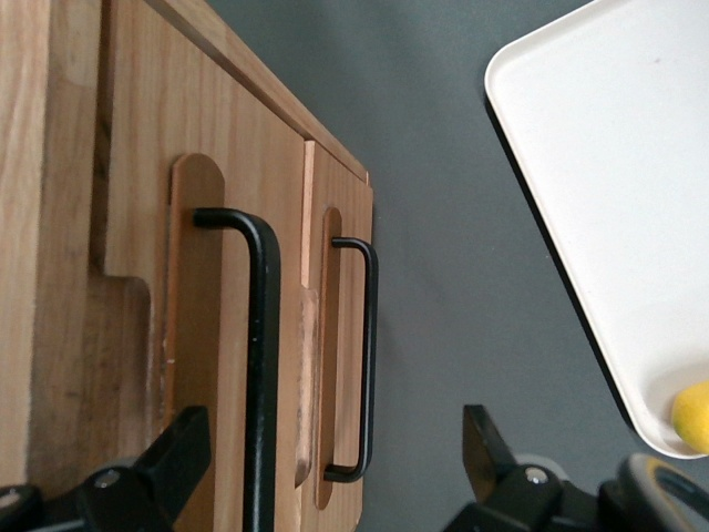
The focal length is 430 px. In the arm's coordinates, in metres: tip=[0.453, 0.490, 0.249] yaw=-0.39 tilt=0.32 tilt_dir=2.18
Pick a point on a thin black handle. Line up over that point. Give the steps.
Thin black handle: at (336, 473)
Where the gripper would land: (426, 331)
Gap right in the picture: about -0.048 m
Gap up in the picture: about -0.083 m
Picture right, in the arm's axes = (cos(yaw), sin(yaw)) = (cos(-0.39), sin(-0.39)) = (0.925, -0.380)
Picture up, in the arm's axes = (-sin(yaw), cos(yaw)) = (0.380, 0.925)
Move = gap right * picture right + gap up * picture up = -0.048 * (0.925, -0.380) + (-0.083) * (0.380, 0.925) = (-0.076, -0.059) m
Target = tip + move = (0.453, 0.490) + (-0.076, -0.059) = (0.377, 0.431) m
Distance to move = sqrt((-0.076)^2 + (-0.059)^2) = 0.096 m
Lined up before moving (within 0.02 m)? 0.096 >= 0.02, so no
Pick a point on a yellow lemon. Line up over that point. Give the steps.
Yellow lemon: at (690, 407)
Where the gripper would land: (426, 331)
Gap right in the picture: about 0.202 m
Gap up in the picture: about -0.051 m
Picture right, in the arm's axes = (cos(yaw), sin(yaw)) = (cos(-0.39), sin(-0.39)) = (0.925, -0.380)
Picture up, in the arm's axes = (-sin(yaw), cos(yaw)) = (0.380, 0.925)
Move = gap right * picture right + gap up * picture up = 0.202 * (0.925, -0.380) + (-0.051) * (0.380, 0.925) = (0.167, -0.124) m
Target = tip + move = (0.453, 0.490) + (0.167, -0.124) = (0.620, 0.366) m
Distance to move = sqrt(0.167^2 + (-0.124)^2) = 0.208 m
Lined up before moving (within 0.02 m)? 0.208 >= 0.02, so no
